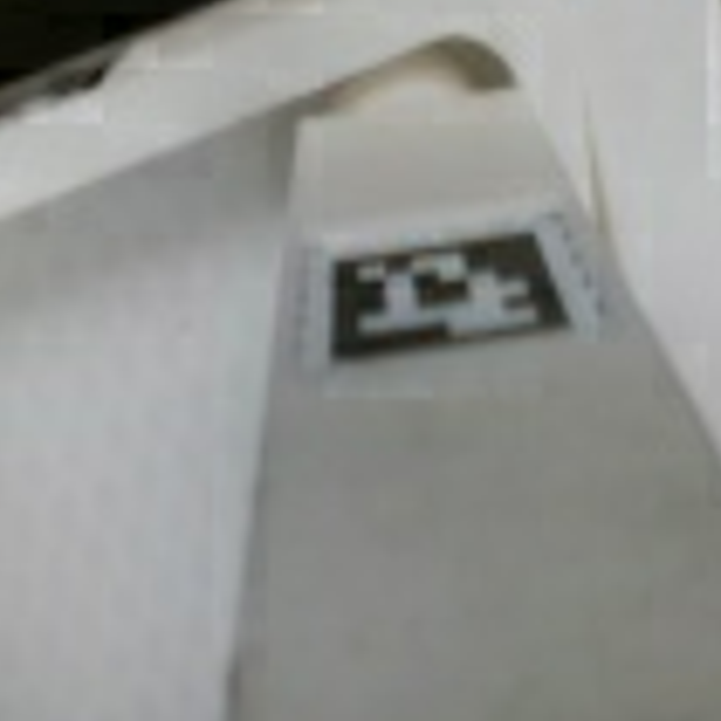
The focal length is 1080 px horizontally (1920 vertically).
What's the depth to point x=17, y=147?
approximately 15.5 cm

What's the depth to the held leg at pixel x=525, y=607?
approximately 7.0 cm

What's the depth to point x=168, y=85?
approximately 15.4 cm

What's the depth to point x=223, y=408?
approximately 18.2 cm

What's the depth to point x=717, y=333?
approximately 15.3 cm

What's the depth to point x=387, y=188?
approximately 13.0 cm

